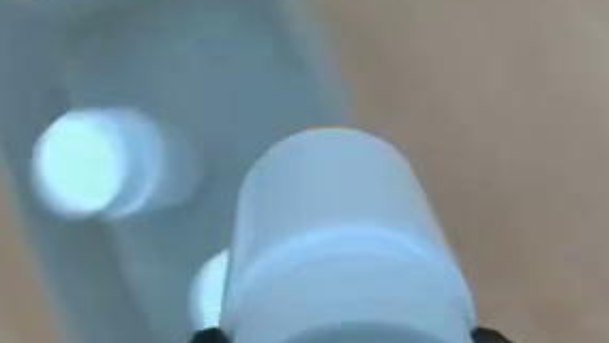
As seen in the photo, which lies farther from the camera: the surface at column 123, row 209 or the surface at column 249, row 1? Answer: the surface at column 249, row 1
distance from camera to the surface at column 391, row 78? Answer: 288 millimeters
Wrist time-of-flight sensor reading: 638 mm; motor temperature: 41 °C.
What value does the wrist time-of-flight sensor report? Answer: 638 mm.
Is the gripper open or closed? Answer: The gripper appears to be open, with its dark tips apart on either side of an object.
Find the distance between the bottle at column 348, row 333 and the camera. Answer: 86 millimeters
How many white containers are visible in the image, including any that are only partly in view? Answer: Three white containers.
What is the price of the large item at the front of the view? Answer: The price of that item cannot be determined from the photo.
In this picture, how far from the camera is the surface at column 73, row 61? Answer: 328 millimeters
